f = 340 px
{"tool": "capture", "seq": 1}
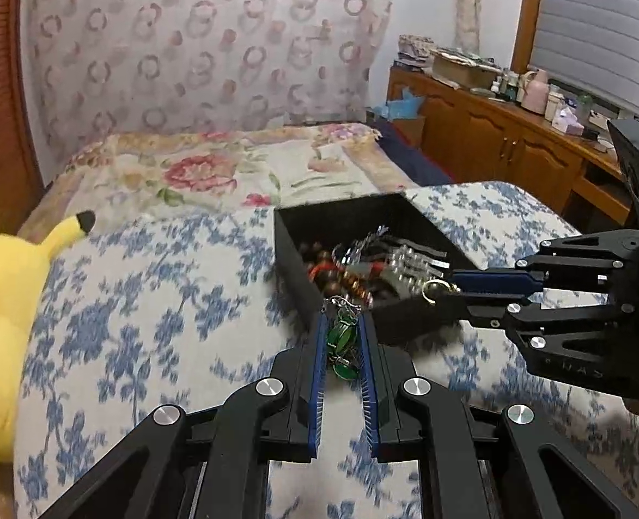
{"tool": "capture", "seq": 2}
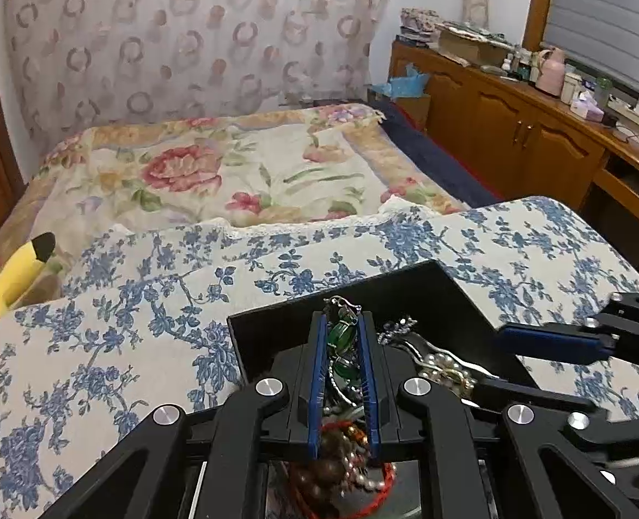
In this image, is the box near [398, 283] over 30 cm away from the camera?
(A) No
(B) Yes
(A)

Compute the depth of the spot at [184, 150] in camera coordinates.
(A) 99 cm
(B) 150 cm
(A)

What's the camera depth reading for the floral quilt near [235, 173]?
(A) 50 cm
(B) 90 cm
(B)

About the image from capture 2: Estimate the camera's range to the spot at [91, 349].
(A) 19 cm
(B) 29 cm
(A)

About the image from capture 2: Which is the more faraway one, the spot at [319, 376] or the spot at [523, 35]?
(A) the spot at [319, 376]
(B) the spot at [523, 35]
(B)

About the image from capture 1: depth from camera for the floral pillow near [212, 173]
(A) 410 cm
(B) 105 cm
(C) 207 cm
(B)

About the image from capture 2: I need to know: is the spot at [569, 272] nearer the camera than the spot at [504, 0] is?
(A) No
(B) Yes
(B)

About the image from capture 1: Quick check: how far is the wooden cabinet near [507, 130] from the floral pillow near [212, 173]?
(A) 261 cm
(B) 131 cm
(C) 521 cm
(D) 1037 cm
(B)

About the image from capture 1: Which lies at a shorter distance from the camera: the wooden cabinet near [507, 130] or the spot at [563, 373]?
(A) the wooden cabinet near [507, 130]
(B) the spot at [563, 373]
(B)

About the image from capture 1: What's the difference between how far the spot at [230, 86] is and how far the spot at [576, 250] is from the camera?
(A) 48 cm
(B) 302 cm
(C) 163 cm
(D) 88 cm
(C)

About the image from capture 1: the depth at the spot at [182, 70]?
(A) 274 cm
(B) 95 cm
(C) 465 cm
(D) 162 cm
(D)

